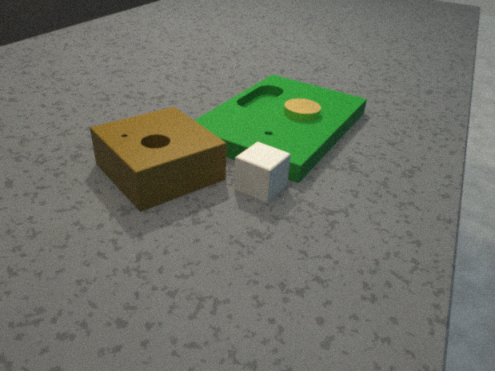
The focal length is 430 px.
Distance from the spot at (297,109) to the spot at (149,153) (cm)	15.9
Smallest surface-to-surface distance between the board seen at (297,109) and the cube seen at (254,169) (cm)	0.7
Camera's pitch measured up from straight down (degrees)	56
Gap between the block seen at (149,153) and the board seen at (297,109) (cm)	0.5
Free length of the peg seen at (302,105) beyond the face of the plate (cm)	0.8
